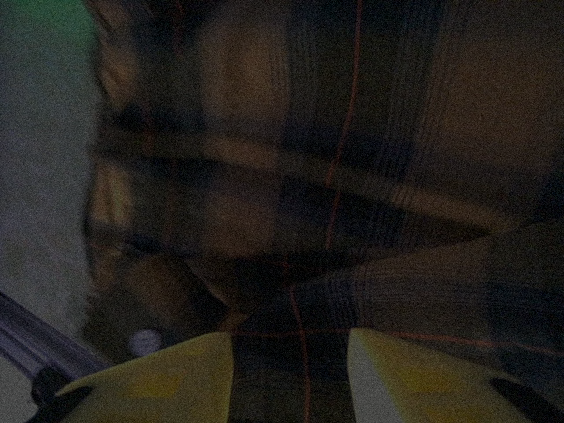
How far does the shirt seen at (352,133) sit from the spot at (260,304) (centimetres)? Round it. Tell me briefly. approx 13 centimeters
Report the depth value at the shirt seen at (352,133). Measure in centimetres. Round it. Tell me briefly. Approximately 18 centimeters.
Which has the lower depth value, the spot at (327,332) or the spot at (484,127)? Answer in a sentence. The spot at (484,127) is nearer the lens.
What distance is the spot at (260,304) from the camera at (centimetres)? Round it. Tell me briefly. Looks like 23 centimeters.
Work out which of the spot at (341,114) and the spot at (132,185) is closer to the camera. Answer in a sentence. The spot at (341,114) is the nearer one.
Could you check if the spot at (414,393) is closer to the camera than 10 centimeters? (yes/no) Yes.
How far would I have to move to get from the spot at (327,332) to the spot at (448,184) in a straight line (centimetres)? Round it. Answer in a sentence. I'd say 9 centimeters.
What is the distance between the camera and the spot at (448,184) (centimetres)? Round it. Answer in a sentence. It's about 16 centimeters away.
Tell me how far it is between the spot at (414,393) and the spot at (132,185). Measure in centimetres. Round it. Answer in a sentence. My estimate is 27 centimeters.
